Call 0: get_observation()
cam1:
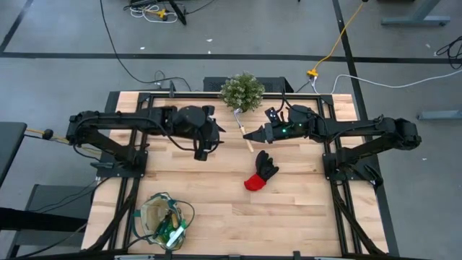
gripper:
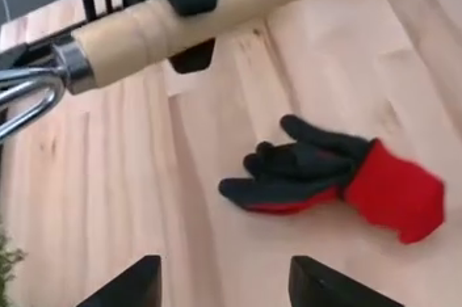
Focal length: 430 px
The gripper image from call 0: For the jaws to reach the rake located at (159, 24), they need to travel 1.9 centimetres to the left, 6.3 centimetres up and 3.7 centimetres forward.
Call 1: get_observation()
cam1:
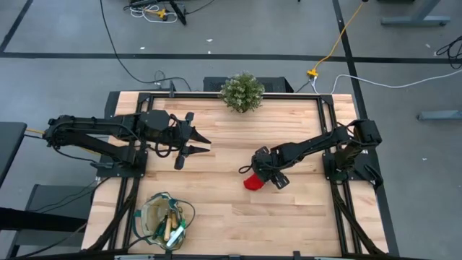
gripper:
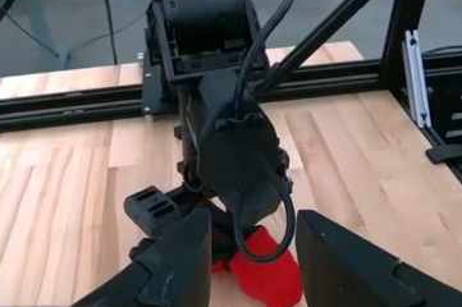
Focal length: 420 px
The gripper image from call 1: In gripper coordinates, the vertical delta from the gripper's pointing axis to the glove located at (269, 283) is 20.0 centimetres down.
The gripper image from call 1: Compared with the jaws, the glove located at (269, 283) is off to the right.
